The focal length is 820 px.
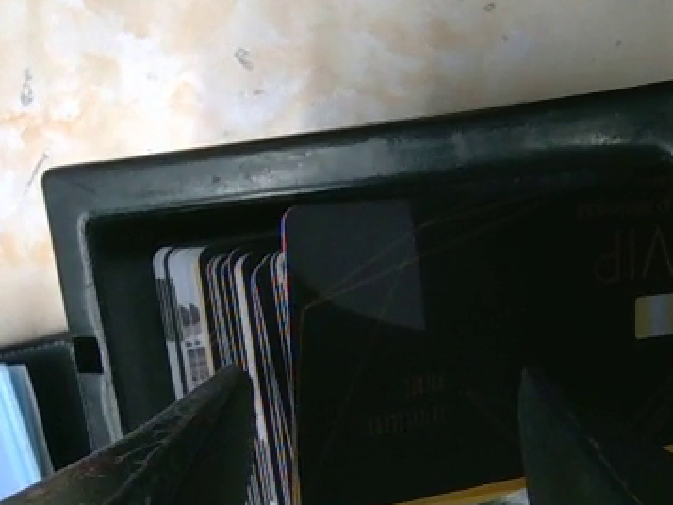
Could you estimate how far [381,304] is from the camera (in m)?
0.128

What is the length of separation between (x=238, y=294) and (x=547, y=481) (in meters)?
0.057

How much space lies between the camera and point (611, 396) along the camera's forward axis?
0.408ft

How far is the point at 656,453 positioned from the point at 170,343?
0.291 ft

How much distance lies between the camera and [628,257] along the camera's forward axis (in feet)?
0.392

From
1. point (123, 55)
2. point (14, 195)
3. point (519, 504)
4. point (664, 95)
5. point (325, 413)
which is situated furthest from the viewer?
point (14, 195)

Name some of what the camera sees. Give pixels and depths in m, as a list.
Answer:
- dark card (479,336): 0.129 m
- rigid black box (404,149): 0.124 m
- gold card (447,504): 0.135 m

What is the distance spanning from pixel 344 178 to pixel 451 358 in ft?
0.110

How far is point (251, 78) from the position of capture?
22.0 cm

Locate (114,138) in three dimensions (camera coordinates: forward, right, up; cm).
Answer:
(24.5, -6.4, 3.3)

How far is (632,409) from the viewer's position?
0.404ft

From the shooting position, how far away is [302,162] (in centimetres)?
13.1

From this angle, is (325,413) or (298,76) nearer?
(325,413)

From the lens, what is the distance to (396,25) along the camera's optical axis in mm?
198

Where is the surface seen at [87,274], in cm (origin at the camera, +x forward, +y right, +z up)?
(14.8, -4.3, -0.4)

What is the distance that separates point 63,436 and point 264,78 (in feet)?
0.416

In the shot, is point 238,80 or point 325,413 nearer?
point 325,413

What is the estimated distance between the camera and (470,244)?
12.4 centimetres
